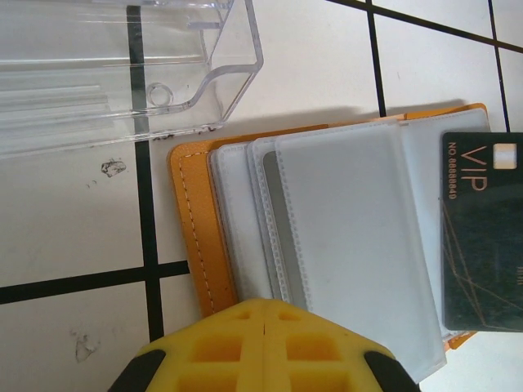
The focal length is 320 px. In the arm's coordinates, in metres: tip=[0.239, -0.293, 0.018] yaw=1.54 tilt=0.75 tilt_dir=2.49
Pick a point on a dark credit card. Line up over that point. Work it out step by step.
Dark credit card: at (482, 237)
Where the gripper would land: (248, 308)
Offset right in the image ≈ 0.100 m
Offset up in the image ≈ 0.023 m
Image right, in the arm's axes = (cos(yaw), sin(yaw)) = (cos(1.54), sin(1.54)) = (0.031, 1.000)
Image up, in the arm's axes = (-sin(yaw), cos(yaw)) = (-1.000, 0.031)
Move = offset right × image right + offset up × image up = 0.100 × (0.031, 1.000) + 0.023 × (-1.000, 0.031) = (-0.020, 0.101) m
Target = tip + move = (0.239, -0.293) + (-0.020, 0.101) = (0.219, -0.192) m
Distance to move = √((-0.020)² + 0.101²) = 0.103 m
Lined up to begin with (within 0.02 m)? 0.103 ≥ 0.02, so no
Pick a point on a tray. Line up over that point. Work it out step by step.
Tray: at (122, 73)
Where the gripper would land: (248, 308)
Offset right in the image ≈ -0.041 m
Offset up in the image ≈ 0.069 m
Image right, in the arm's axes = (cos(yaw), sin(yaw)) = (cos(1.54), sin(1.54)) = (0.031, 1.000)
Image up, in the arm's axes = (-sin(yaw), cos(yaw)) = (-1.000, 0.031)
Move = offset right × image right + offset up × image up = -0.041 × (0.031, 1.000) + 0.069 × (-1.000, 0.031) = (-0.070, -0.039) m
Target = tip + move = (0.239, -0.293) + (-0.070, -0.039) = (0.169, -0.332) m
Distance to move = √((-0.070)² + (-0.039)²) = 0.080 m
Lined up to begin with (within 0.02 m)? 0.080 ≥ 0.02, so no
